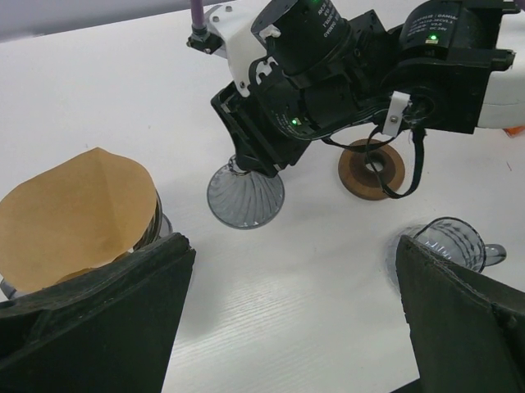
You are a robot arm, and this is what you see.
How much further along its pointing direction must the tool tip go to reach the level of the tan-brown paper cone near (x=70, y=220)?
~7.7 centimeters

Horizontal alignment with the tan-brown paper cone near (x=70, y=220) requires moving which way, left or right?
left

